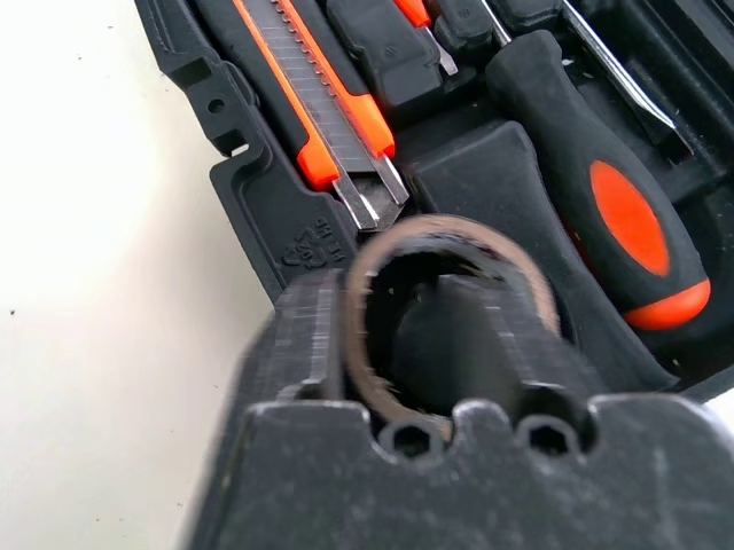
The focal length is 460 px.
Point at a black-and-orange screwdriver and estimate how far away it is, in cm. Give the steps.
Pixel: (623, 222)
Edges: (546, 183), (619, 139)
Apparent span = sqrt((619 - 546)^2 + (183 - 139)^2) = 85 px
Actual span ≈ 2.2 cm
Depth = focal length * actual span / apparent span = 460 * 2.2 / 85 = 11.9 cm
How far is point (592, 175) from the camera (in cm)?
12.0
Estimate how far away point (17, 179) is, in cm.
15.6
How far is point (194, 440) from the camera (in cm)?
13.2
